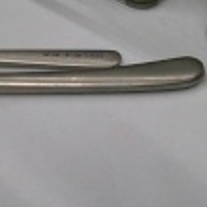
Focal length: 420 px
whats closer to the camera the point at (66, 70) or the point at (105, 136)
The point at (105, 136).
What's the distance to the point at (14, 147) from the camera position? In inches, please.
6.7 in.
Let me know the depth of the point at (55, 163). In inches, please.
6.4 in.
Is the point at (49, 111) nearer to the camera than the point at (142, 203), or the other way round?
The point at (142, 203).
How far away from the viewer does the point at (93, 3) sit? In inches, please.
9.7 in.
